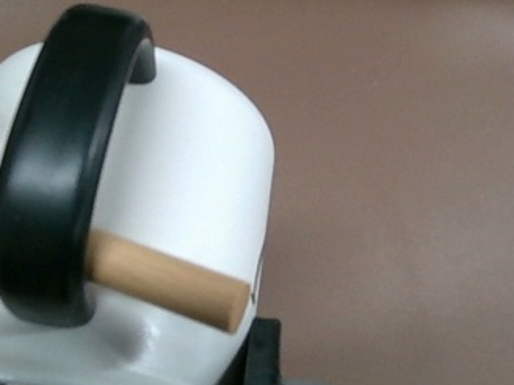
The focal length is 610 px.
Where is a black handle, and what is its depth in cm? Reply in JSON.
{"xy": [97, 49], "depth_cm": 10.2}
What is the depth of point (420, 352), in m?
0.463
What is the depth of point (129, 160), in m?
0.120
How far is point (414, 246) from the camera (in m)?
0.493
